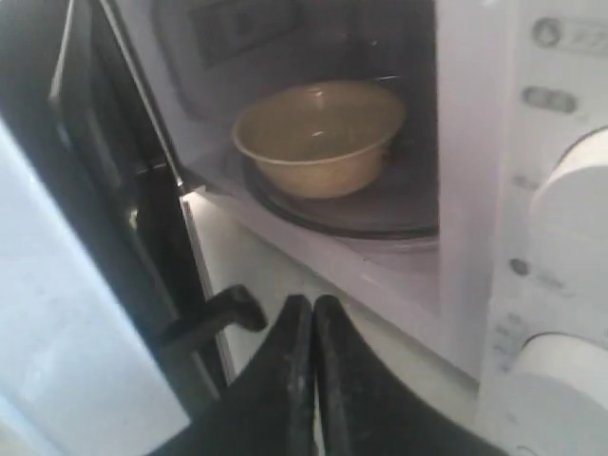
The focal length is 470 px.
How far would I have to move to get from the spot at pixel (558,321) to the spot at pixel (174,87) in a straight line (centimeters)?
36.7 cm
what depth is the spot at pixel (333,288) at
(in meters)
0.340 m
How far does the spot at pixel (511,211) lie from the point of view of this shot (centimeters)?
12.1 cm
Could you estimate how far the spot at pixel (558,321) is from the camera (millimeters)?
127 mm
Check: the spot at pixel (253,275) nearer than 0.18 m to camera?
No
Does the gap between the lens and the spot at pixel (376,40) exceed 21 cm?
Yes
